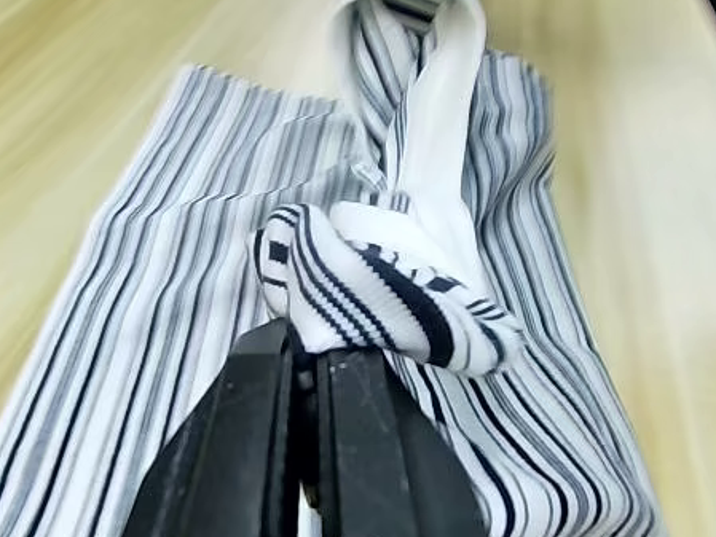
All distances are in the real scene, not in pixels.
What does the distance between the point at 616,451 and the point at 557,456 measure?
35 millimetres

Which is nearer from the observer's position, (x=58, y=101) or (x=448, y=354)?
(x=448, y=354)

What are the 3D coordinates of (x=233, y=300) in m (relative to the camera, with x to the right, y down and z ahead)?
(-0.055, 0.014, 0.209)

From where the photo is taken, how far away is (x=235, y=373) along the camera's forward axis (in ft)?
0.228

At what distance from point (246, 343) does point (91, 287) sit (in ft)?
0.550

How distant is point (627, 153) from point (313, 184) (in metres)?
0.210

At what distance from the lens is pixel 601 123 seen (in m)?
0.352

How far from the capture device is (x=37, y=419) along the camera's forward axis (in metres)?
0.169

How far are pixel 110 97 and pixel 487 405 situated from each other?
0.287 m

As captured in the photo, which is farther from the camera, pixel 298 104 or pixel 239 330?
pixel 298 104

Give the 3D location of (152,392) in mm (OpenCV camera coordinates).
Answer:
(-80, 49, 180)

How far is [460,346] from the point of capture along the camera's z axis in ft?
0.280

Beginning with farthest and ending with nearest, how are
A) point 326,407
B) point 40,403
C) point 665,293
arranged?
point 665,293 > point 40,403 > point 326,407

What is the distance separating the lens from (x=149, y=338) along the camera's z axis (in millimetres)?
195

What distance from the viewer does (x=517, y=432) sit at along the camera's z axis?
16.6cm

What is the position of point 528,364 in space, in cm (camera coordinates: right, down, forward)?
(6.7, 3.8, 19.4)

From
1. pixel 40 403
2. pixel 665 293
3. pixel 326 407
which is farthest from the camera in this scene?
pixel 665 293

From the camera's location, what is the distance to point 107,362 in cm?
18.6

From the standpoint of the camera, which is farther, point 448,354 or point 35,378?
point 35,378

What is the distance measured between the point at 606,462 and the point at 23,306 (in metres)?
0.240

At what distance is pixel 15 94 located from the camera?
294 millimetres

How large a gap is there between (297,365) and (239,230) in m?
0.172

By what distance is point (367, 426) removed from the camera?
6.3 cm
